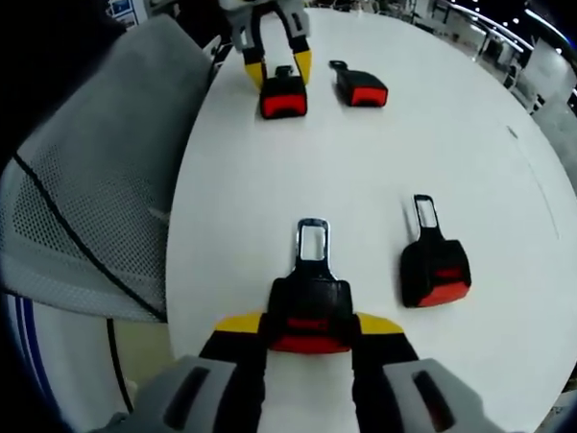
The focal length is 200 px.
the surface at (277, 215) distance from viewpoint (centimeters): 15.9
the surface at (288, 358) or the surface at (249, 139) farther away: surface at (249, 139)
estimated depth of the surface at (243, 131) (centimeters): 20.6
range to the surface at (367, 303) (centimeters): 12.5
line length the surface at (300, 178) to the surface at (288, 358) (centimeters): 14.3
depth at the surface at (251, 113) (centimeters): 21.9
